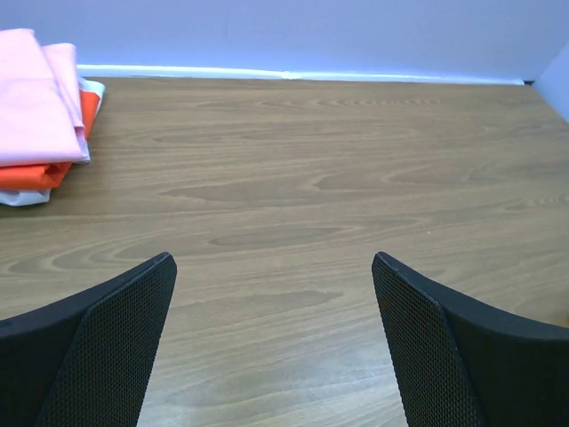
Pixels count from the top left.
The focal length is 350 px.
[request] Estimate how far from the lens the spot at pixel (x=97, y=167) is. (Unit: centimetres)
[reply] Approximately 41.2 centimetres.
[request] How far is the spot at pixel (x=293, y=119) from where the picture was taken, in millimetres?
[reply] Its depth is about 525 millimetres.
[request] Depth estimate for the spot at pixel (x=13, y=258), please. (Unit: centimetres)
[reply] Around 33.1 centimetres.
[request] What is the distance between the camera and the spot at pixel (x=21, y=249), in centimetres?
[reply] Roughly 33.7 centimetres from the viewpoint.
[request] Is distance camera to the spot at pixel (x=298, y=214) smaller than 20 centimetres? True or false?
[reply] false
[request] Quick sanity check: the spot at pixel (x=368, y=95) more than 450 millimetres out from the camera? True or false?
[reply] true
